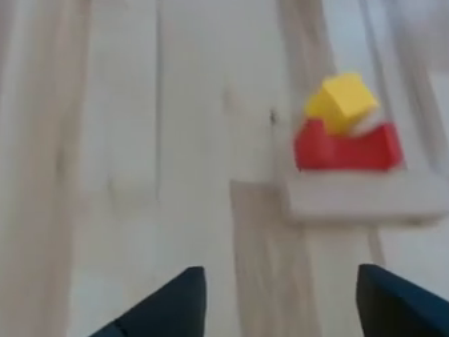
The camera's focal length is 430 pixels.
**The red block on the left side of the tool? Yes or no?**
no

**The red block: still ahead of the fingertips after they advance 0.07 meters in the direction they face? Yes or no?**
yes

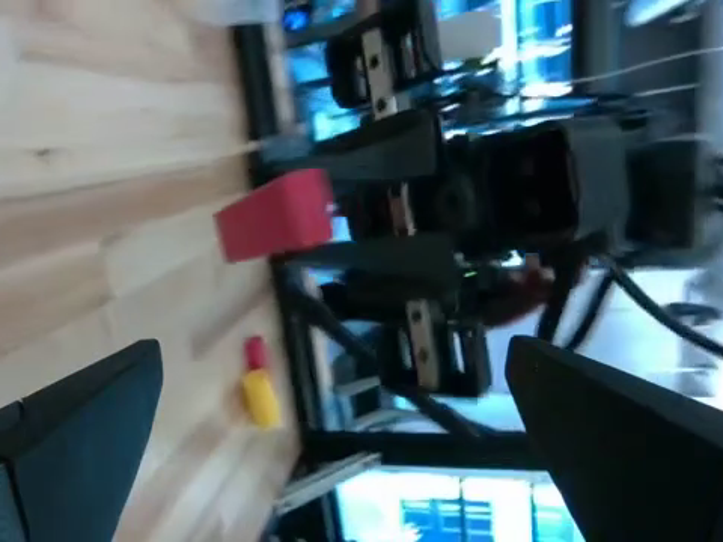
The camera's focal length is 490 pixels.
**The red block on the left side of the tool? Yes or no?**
yes

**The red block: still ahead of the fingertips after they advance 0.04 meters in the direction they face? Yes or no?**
yes

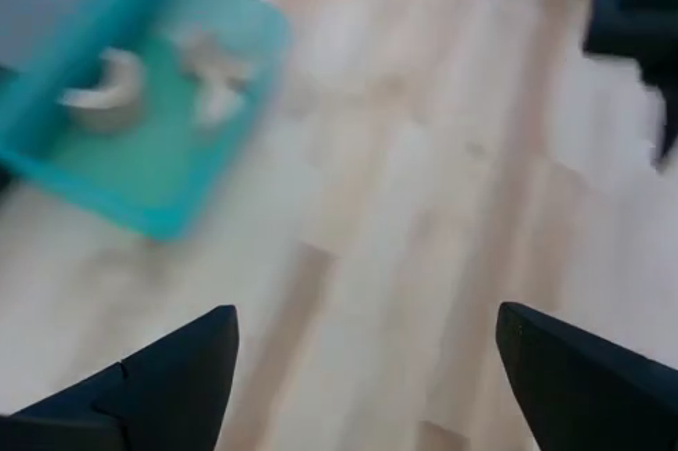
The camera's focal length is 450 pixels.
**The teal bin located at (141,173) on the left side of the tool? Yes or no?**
yes

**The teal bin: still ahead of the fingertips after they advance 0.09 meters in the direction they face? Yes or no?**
yes

